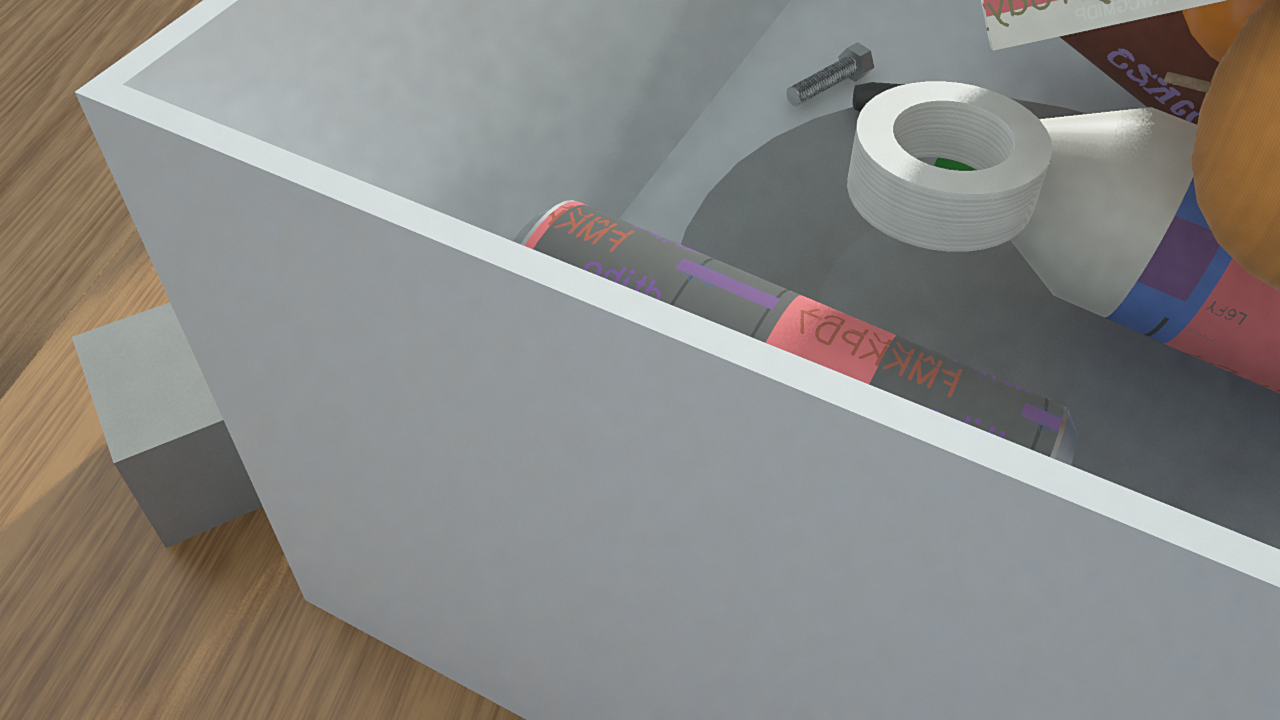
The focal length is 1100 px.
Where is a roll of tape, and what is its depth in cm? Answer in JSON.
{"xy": [940, 194], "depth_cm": 27.7}
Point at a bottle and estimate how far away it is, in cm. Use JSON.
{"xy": [1145, 242], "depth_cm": 29.9}
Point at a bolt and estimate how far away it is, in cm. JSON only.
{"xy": [833, 74], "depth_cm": 44.1}
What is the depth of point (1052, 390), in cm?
34.7
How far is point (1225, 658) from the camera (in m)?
0.134
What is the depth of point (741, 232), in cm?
37.6
